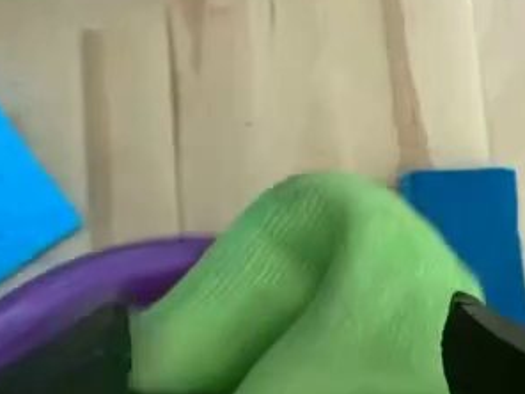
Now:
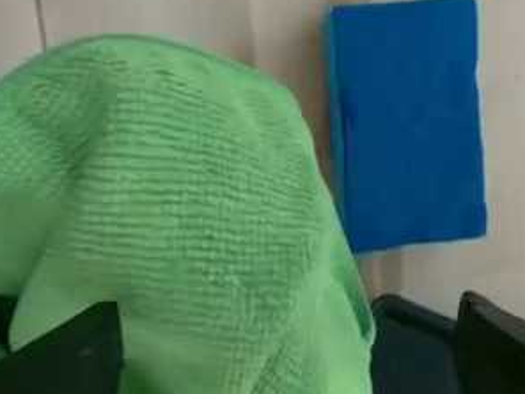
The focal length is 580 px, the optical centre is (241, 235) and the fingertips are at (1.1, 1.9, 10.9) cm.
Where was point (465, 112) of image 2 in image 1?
[512, 258]
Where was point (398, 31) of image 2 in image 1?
[460, 191]
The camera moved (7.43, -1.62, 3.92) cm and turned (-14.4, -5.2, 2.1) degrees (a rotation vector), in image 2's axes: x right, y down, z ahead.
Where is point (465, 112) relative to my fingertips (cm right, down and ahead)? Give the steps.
In image 1: (512, 258)
Lens distortion: small
With the camera's turn undone = (512, 258) rotated by (14.4, 5.2, -2.1) degrees = (585, 96)
Parallax in x = 585 - 465 = 120 px
Pixels from centre = 585 - 241 = 344 px
Depth = (focal length × move right - pixels from centre × move ahead) / parallax = (580 × 7.43 - 344 × 3.92) / 120 = (4309.4 - 1348.48) / 120 = 2960.92 / 120 = 24.7 cm
Right of the camera = (x - centre x) × depth / focal length = (465 - 241) × 24.7 / 580 = 9.5 cm
Down from the camera = (y - centre y) × depth / focal length = (112 - 235) × 24.7 / 580 = -5.2 cm
From the fingertips = (right, down, depth) - fingertips = (9.5, -5.2, 24.7) - (1.1, 1.9, 10.9) = (8.4, -7.1, 13.8) cm
Between the fingers? no
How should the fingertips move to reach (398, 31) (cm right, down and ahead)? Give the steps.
In image 1: (460, 191)
Lens distortion: small
With the camera's turn undone = (460, 191) rotated by (14.4, 5.2, -2.1) degrees = (532, 23)
Parallax in x = 532 - 398 = 134 px
Pixels from centre = 532 - 241 = 291 px
Depth = (focal length × move right - pixels from centre × move ahead) / parallax = (580 × 7.43 - 291 × 3.92) / 134 = (4309.4 - 1140.72) / 134 = 3168.68 / 134 = 23.6 cm
Right of the camera = (x - centre x) × depth / focal length = (398 - 241) × 23.6 / 580 = 6.4 cm
Down from the camera = (y - centre y) × depth / focal length = (31 - 235) × 23.6 / 580 = -8.3 cm
From the fingertips = (right, down, depth) - fingertips = (6.4, -8.3, 23.6) - (1.1, 1.9, 10.9) = (5.3, -10.2, 12.7) cm
Between the fingers? no
